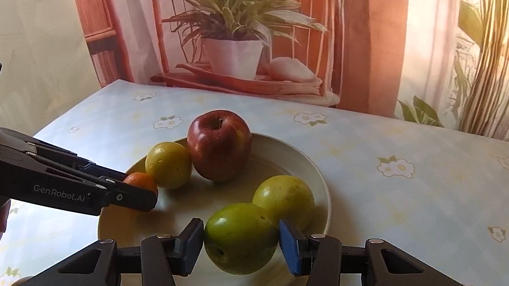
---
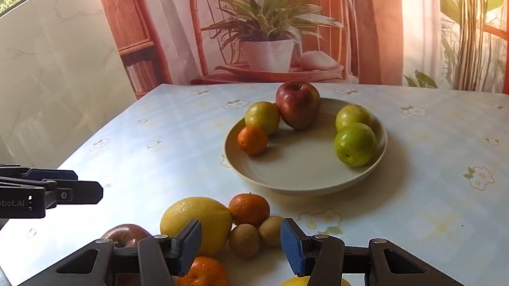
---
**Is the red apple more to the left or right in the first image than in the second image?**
Left

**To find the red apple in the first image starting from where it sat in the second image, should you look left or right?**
Left

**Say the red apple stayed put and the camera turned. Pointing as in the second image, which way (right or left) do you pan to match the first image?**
Right

